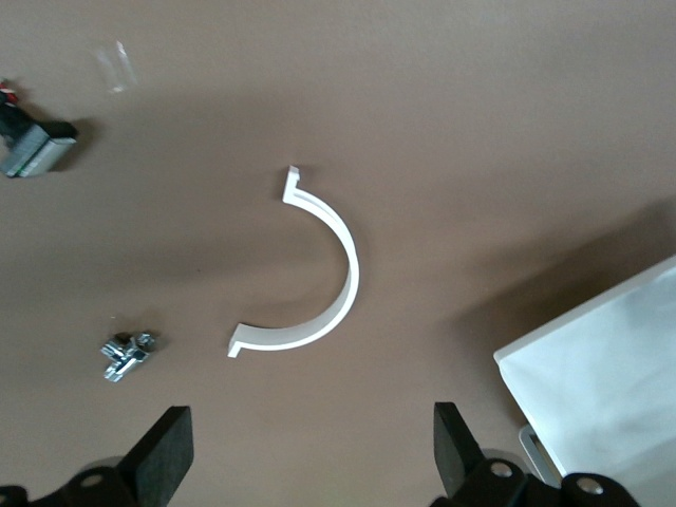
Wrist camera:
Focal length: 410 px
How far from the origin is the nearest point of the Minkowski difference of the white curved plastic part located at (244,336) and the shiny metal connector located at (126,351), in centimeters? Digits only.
7.7

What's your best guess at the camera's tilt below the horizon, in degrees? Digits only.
64

